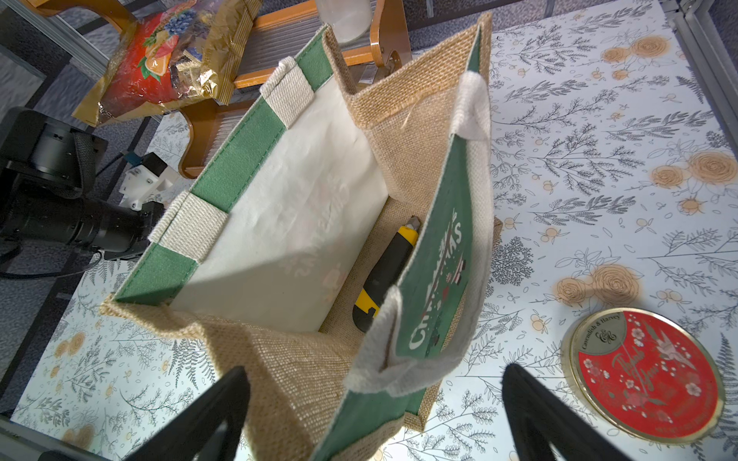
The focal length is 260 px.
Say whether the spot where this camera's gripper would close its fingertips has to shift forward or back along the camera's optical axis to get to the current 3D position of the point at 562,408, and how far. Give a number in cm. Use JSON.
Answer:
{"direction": "back", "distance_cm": 2.1}

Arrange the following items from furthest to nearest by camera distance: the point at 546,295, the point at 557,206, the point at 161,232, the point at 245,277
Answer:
the point at 557,206
the point at 546,295
the point at 245,277
the point at 161,232

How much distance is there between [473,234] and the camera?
0.645 ft

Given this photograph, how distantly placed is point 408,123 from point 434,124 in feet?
0.068

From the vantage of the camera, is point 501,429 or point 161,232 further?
point 501,429

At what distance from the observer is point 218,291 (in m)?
0.206

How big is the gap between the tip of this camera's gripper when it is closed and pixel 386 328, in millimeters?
17

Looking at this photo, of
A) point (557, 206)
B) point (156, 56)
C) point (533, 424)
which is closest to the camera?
point (533, 424)

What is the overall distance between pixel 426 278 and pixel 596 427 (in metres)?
0.265

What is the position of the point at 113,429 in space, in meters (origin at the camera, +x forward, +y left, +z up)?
(0.399, 0.401, -0.284)

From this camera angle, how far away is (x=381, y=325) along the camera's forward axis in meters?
0.099

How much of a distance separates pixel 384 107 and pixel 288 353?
16.7 cm

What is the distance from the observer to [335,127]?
0.269 metres

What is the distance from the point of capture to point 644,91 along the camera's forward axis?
1.156 ft

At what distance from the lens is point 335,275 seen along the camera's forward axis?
340 millimetres

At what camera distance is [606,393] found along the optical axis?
0.736 ft

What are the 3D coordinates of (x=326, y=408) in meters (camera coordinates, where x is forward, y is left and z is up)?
(0.143, 0.025, -0.091)

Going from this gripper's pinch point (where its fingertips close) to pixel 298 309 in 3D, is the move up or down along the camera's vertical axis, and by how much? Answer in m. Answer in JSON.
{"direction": "down", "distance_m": 0.032}

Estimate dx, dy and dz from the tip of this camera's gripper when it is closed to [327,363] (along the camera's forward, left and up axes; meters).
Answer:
(0.091, 0.033, -0.037)

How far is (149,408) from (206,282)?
362 millimetres

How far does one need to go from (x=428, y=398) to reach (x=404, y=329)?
0.220 meters

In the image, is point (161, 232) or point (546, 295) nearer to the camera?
point (161, 232)

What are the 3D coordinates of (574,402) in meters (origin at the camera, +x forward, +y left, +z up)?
(0.255, -0.200, -0.157)

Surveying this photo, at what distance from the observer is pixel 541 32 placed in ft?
1.454

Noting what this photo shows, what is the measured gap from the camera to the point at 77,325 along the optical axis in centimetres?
51.0

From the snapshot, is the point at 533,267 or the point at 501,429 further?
the point at 533,267

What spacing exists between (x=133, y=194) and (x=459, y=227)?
0.454 metres
